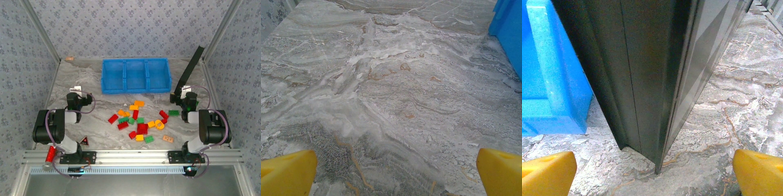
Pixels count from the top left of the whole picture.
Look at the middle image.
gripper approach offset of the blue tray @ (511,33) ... 16 centimeters
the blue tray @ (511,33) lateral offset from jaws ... 15 centimeters to the right
